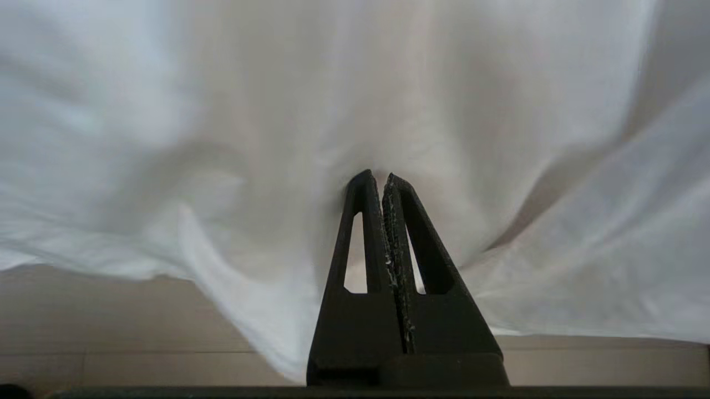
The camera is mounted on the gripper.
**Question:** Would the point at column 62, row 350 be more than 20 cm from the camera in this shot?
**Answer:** yep

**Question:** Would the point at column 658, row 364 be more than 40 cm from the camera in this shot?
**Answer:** yep

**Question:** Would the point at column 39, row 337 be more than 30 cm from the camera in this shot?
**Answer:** yep

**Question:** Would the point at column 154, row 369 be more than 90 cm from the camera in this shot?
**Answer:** nope

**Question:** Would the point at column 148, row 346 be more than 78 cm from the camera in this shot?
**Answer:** nope

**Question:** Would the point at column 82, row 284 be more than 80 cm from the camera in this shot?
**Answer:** nope

